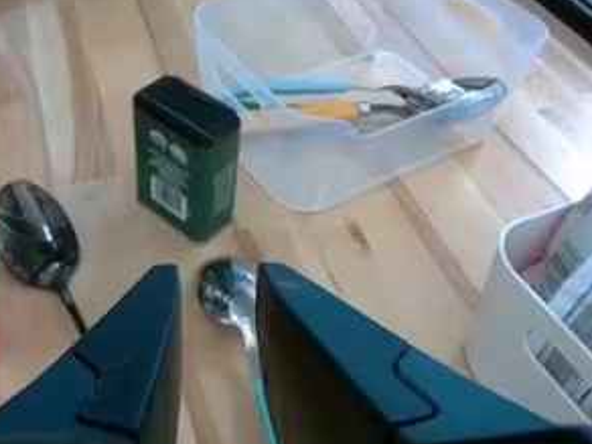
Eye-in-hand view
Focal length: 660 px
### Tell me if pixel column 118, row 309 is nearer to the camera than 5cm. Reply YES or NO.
NO

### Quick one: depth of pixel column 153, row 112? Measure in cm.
approx. 34.0cm

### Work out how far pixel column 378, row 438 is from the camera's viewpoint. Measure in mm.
approx. 64mm

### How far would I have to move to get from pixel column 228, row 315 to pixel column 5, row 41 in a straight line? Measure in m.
approx. 0.323m

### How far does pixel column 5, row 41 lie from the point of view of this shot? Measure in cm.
approx. 50.5cm

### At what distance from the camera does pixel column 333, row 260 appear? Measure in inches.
approx. 15.6in

